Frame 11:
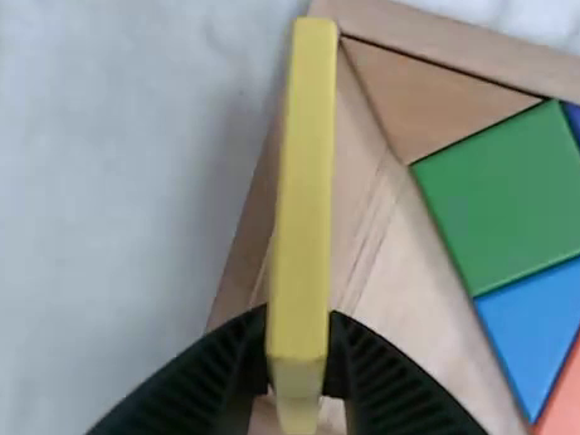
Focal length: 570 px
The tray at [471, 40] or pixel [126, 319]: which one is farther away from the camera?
pixel [126, 319]
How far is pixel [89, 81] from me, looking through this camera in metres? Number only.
0.168
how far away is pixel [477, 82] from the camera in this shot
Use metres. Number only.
0.138
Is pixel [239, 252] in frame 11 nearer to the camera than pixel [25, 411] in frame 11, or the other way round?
pixel [239, 252] in frame 11
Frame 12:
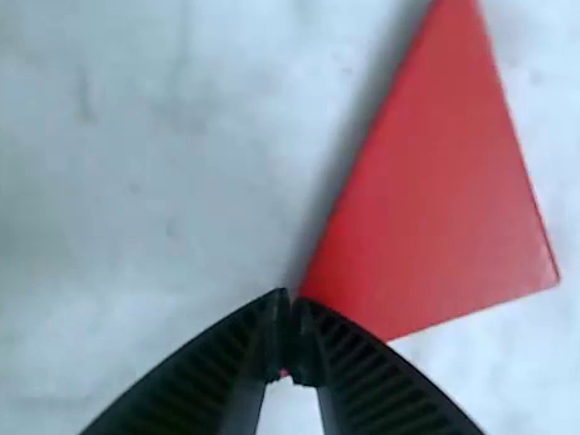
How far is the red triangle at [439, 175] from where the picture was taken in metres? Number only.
0.129
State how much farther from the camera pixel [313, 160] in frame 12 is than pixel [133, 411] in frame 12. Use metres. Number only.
0.037
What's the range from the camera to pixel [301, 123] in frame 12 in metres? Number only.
0.128
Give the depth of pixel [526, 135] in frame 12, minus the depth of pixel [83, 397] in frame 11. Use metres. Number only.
-0.053
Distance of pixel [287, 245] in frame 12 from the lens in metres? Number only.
0.136
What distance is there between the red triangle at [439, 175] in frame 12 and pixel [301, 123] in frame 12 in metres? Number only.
0.033
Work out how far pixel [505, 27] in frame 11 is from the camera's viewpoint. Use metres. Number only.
0.143
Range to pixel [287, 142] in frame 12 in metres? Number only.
0.129
